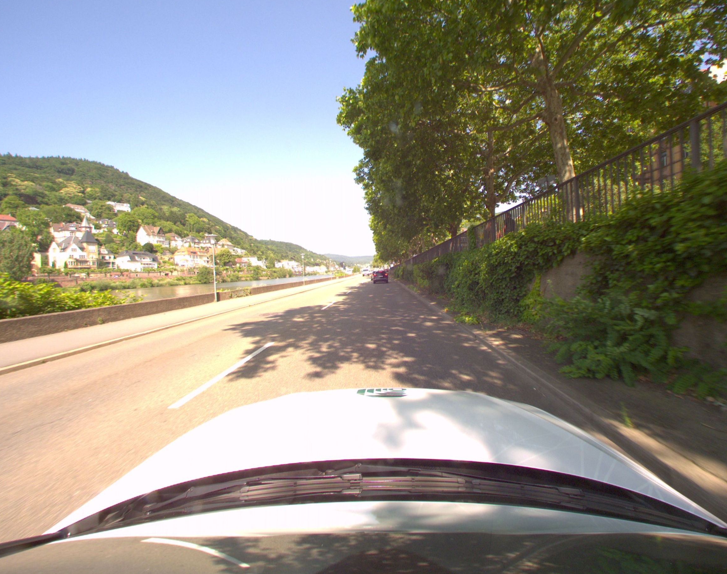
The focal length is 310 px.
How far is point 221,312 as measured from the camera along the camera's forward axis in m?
13.8

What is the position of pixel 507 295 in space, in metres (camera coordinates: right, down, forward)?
(3.44, 0.20, 7.14)

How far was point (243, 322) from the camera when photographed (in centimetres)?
1030

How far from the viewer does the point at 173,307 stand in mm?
15137

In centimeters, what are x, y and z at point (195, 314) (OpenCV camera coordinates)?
(-718, 113, 1357)

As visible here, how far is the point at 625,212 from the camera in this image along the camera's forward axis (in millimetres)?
3353

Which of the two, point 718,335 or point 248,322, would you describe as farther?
point 248,322

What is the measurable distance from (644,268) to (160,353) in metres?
8.38

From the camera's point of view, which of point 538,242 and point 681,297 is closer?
point 681,297

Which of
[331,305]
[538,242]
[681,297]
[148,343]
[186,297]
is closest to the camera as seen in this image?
[681,297]

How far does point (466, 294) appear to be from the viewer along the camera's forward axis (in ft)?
30.8

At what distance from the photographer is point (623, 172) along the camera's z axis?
4029mm

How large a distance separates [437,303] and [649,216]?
952 centimetres

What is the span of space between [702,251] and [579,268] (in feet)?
5.73

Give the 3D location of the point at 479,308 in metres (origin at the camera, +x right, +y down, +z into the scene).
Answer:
(3.36, 0.61, 8.73)

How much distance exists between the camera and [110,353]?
7218mm

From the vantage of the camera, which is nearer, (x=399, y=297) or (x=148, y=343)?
(x=148, y=343)

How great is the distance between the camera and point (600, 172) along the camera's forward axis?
14.7 feet

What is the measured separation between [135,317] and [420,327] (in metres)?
11.7

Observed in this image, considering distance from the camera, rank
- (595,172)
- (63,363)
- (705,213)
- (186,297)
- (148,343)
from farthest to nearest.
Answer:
1. (186,297)
2. (148,343)
3. (63,363)
4. (595,172)
5. (705,213)

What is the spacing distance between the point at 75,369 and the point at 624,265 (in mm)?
9140

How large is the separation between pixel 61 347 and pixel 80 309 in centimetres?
468

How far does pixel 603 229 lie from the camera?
388 cm
